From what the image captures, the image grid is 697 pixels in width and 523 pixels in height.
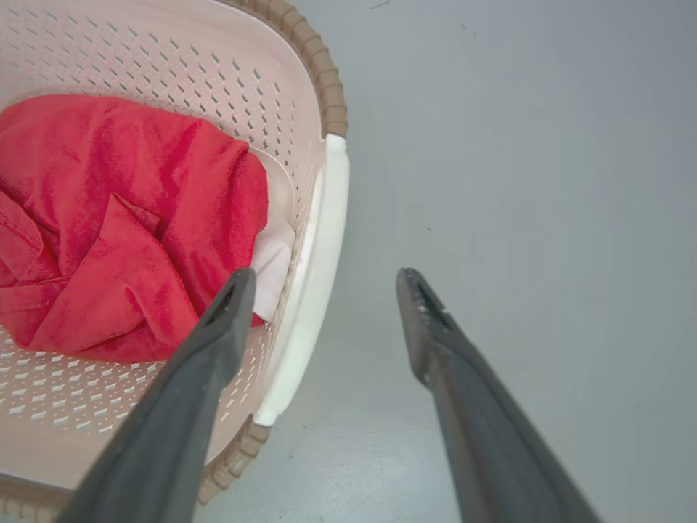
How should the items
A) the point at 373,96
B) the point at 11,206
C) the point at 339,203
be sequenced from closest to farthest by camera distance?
1. the point at 339,203
2. the point at 11,206
3. the point at 373,96

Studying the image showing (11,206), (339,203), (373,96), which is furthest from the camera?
(373,96)

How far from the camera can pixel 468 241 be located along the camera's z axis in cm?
33.2

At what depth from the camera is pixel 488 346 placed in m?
0.320

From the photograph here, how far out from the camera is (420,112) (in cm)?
33.8

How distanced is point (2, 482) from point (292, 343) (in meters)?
0.141

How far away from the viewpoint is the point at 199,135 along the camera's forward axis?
0.856 feet

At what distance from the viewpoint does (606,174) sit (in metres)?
0.356

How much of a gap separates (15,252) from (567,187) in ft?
1.488

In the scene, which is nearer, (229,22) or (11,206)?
(229,22)

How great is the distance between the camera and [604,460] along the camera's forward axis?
321 mm

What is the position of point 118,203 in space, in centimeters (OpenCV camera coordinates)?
(-15.8, -4.0, 23.5)

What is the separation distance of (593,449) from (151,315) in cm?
37.2

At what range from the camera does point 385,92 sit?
335 mm

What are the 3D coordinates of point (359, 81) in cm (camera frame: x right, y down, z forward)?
(1.0, -16.6, 33.2)

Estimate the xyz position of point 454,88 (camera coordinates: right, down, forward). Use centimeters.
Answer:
(9.8, -16.2, 34.4)

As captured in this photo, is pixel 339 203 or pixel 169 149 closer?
pixel 339 203

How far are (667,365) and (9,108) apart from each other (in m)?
0.600

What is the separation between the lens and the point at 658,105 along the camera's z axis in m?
0.371

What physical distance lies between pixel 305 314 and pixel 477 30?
0.345 metres

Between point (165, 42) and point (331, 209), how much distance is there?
16.1 centimetres

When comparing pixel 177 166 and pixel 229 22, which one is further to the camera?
pixel 177 166

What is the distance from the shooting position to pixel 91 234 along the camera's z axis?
24.0 cm
